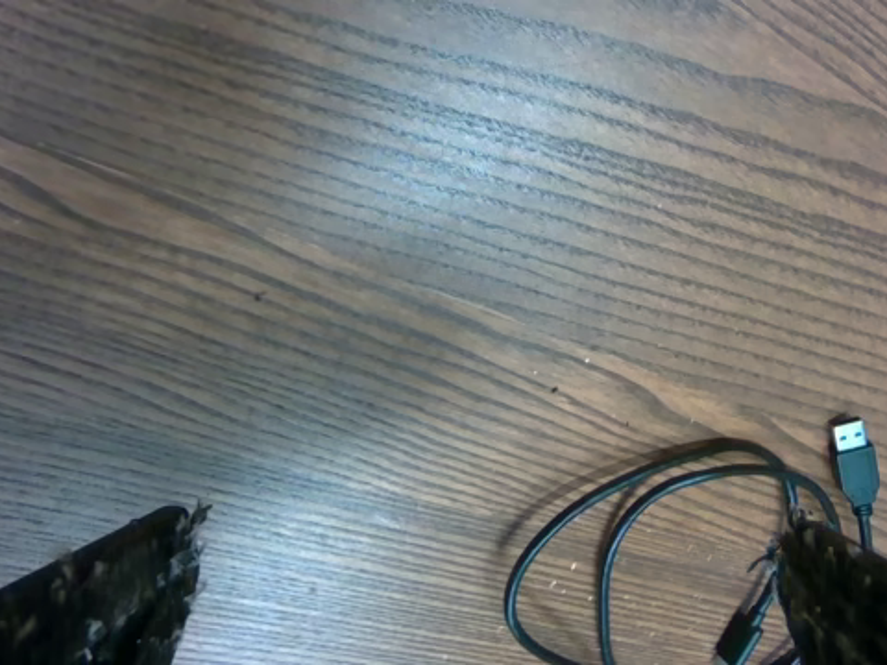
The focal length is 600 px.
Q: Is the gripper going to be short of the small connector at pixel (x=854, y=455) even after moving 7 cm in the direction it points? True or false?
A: True
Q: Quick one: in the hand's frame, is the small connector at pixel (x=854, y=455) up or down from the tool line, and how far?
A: 8.9 cm down
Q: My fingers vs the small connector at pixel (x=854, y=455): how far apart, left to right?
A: 15.5 cm to the right
